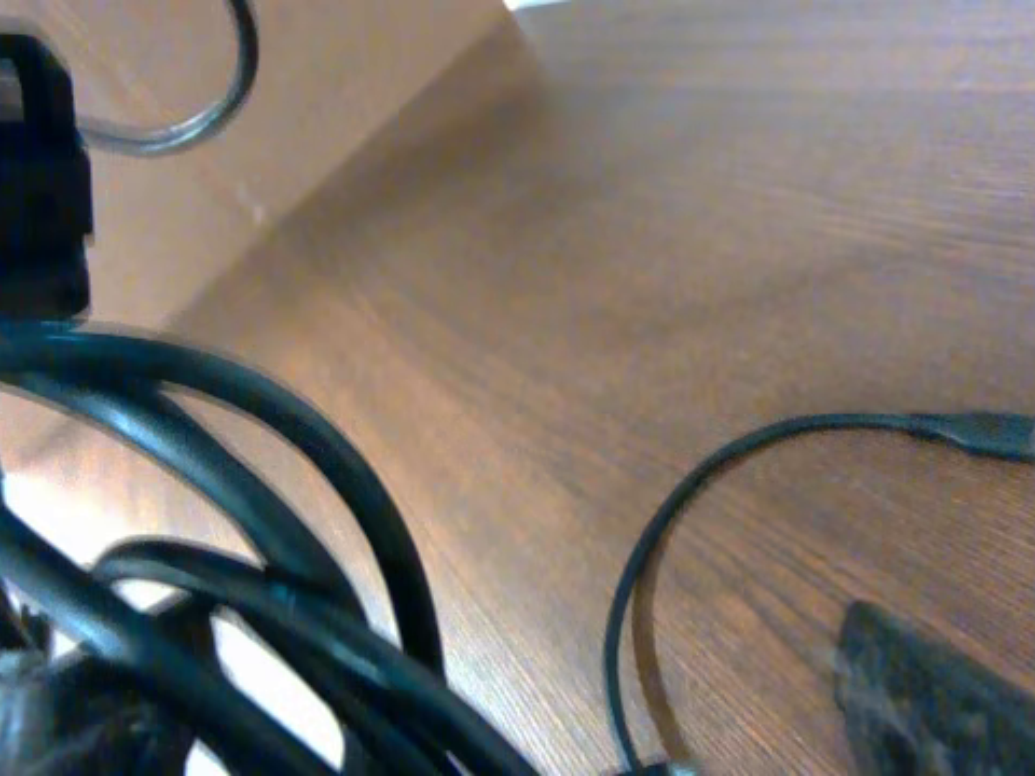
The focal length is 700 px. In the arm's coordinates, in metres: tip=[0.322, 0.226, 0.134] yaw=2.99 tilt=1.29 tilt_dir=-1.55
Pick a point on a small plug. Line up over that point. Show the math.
Small plug: at (1023, 438)
Where the gripper would land: below the image
Error right in the image ~ 0.098 m
Error up in the image ~ 0.106 m
Image right, in the arm's axes = (cos(yaw), sin(yaw)) = (cos(2.99), sin(2.99)) = (-0.989, 0.151)
Image up, in the arm's axes = (-sin(yaw), cos(yaw)) = (-0.151, -0.989)
Move = error right * image right + error up * image up = 0.098 * (-0.989, 0.151) + 0.106 * (-0.151, -0.989) = (-0.113, -0.090) m
New position = tip + move = (0.322, 0.226) + (-0.113, -0.090) = (0.209, 0.136) m
Distance to move = sqrt((-0.113)**2 + (-0.090)**2) = 0.144 m
Lined up before the move (within 0.02 m)? 0.144 >= 0.02, so no
